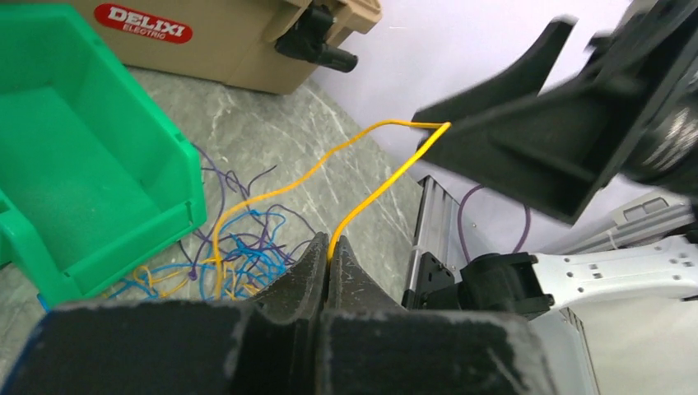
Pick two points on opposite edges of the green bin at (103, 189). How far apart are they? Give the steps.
True size ≈ 17.7 cm
Edge pixels: (102, 42), (102, 290)
Size in pixels = 290 − 42 = 248 px
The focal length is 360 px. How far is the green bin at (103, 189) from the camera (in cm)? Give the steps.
Depth = focal length × true size ÷ size in pixels = 360 × 17.7 ÷ 248 = 25.7 cm
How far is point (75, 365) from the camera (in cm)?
3.1
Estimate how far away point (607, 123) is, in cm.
15.6
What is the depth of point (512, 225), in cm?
70.2
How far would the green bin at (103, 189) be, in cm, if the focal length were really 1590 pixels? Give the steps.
Depth = focal length × true size ÷ size in pixels = 1590 × 17.7 ÷ 248 = 113.5 cm
